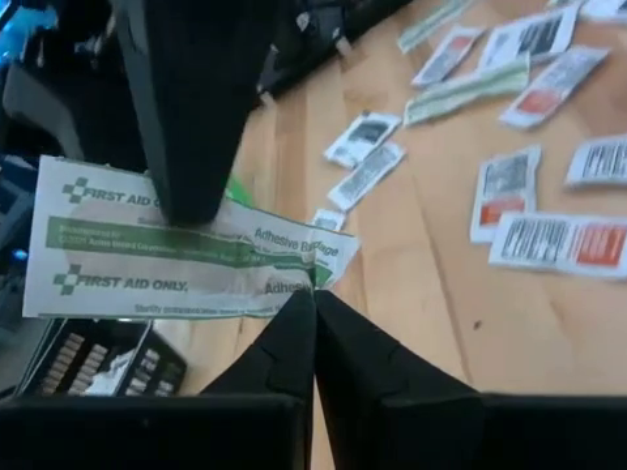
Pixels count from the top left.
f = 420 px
depth difference (the surface at 541,375 farther than the pale-green strip packet at 187,255): 75 millimeters
the surface at 120,225 camera distance: 96 millimeters
the surface at 436,349 depth from viewpoint: 212 millimeters
sensor-to-surface at 180,93 distance: 96 millimeters
larger camera distance the surface at 149,310 or the surface at 47,97: the surface at 47,97
distance camera to the surface at 122,289: 96 millimeters
Distance (the pale-green strip packet at 187,255, the surface at 180,93): 39 millimeters
